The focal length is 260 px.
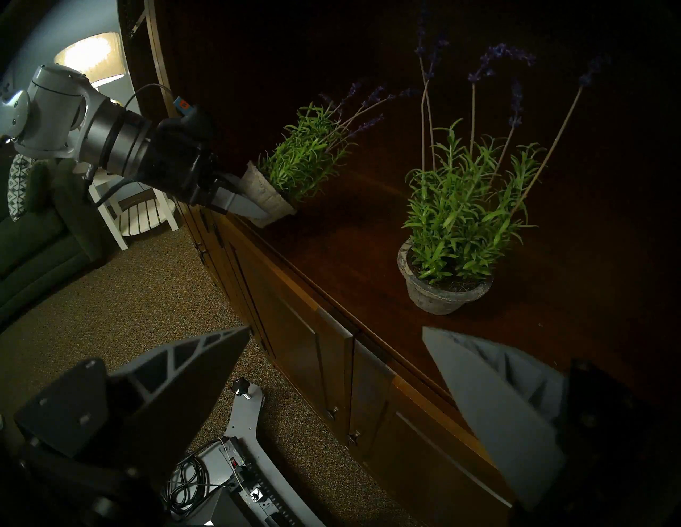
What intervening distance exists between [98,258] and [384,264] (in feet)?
6.48

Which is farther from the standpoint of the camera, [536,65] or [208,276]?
[208,276]

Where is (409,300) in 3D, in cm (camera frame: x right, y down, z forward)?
(9.0, 4.7, 31.3)

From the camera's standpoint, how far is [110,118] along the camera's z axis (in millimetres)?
224

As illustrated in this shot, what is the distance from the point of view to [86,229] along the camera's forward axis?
4.523 ft

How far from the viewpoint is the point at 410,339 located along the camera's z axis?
0.898 feet

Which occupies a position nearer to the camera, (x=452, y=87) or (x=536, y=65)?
(x=536, y=65)

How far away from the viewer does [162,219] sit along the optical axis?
69.01 inches

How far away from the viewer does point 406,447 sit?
32.9 centimetres

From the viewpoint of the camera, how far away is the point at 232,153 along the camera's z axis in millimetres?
504

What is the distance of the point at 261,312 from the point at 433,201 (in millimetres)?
514

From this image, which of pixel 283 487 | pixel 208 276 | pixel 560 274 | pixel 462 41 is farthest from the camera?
pixel 208 276

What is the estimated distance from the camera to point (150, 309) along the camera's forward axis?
4.140 ft

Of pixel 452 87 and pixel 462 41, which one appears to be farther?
pixel 452 87

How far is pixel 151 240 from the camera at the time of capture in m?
1.70

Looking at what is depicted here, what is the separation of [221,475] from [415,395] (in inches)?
30.06

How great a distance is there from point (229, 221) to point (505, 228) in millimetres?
431

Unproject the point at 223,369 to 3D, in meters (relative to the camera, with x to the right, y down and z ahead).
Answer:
(-0.039, 0.038, 0.086)

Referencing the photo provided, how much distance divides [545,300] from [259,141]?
580 millimetres

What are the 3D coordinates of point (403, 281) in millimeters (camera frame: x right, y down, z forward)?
(89, 27, 335)

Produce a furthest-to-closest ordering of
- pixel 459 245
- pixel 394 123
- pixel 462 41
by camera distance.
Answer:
pixel 394 123 > pixel 462 41 > pixel 459 245

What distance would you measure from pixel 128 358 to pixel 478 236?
144.5cm

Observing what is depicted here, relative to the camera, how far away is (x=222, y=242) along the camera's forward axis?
570 millimetres
